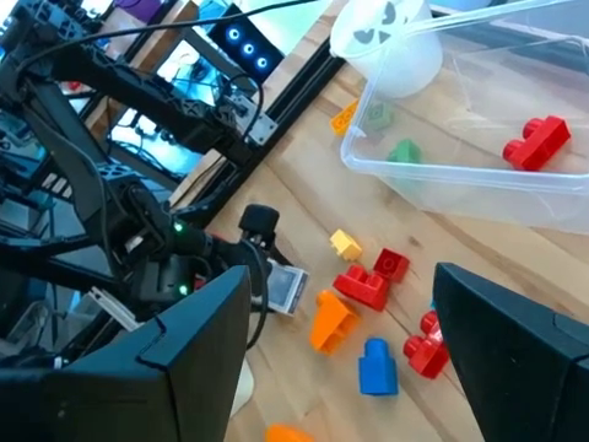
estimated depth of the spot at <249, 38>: 89 in.
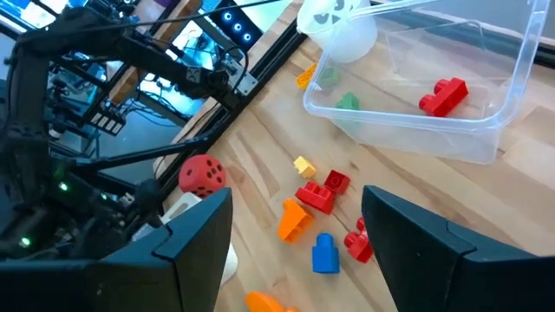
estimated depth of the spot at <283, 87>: 28 in.
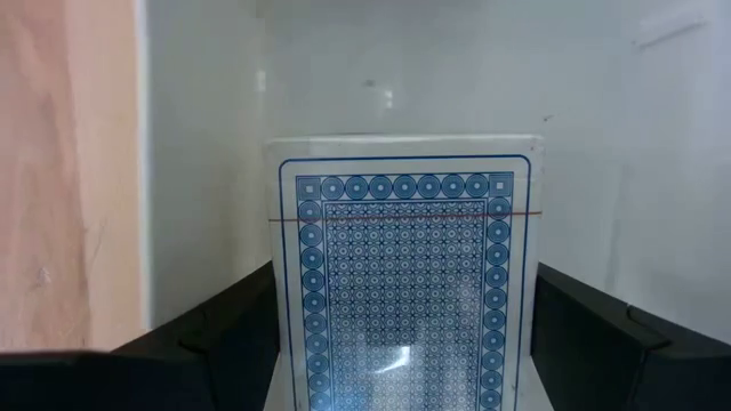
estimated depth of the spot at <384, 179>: 3 in.
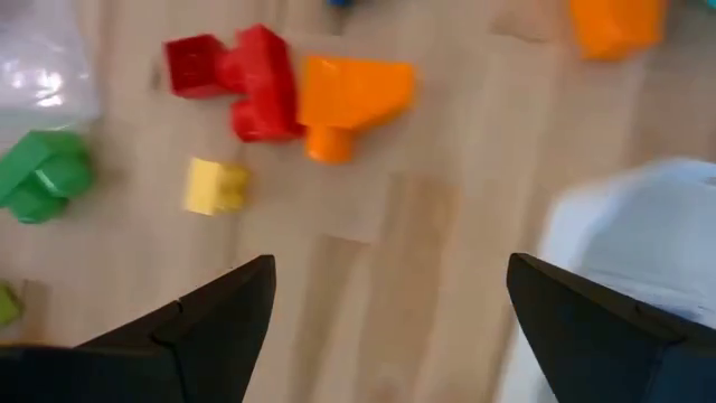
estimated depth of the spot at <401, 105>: 8 in.
